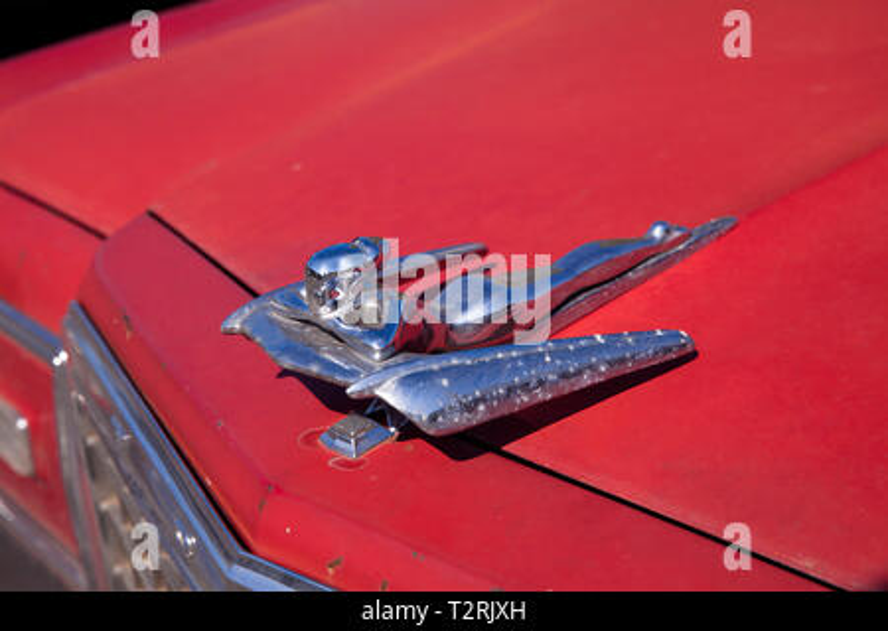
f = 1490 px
What's the depth of the chrome hood ornament at (462, 328) in this frame? I need it in centimetres.
Answer:
about 75.6 centimetres
State how much farther from the camera the point at (111, 373) is than the point at (332, 365). I need it in centimetres.
Answer:
about 18.2 centimetres
What is the distance between the camera and the point at (265, 417)? I need it in centimetres.
Answer:
about 76.3 centimetres
How long would a straight line from the chrome hood ornament at (462, 328) to the point at (332, 365) be? I need it in centimetres.
Answer:
about 8.1 centimetres
If I'm looking through this camera, how far away is the point at (170, 377)? I need it in centimetres.
Answer:
about 82.0 centimetres
